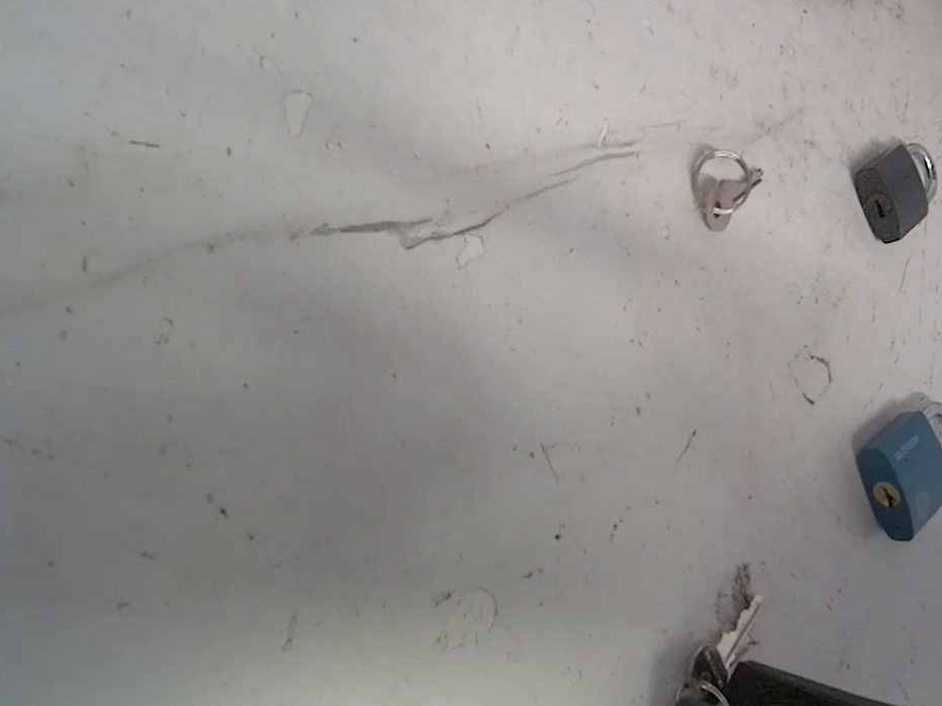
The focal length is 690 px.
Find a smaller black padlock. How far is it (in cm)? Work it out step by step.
Location: (894, 183)
Edge pixels: (880, 156), (918, 224)
Apparent span = sqrt((918 - 880)^2 + (224 - 156)^2) = 78 px
Physical span ≈ 3.2 cm
Distance from the camera = focal length * physical span / apparent span = 690 * 3.2 / 78 = 28.3 cm
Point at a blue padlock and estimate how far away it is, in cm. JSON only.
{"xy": [908, 463], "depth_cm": 26.5}
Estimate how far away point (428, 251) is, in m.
0.187
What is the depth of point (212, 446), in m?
0.154
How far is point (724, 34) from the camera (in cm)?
26.0
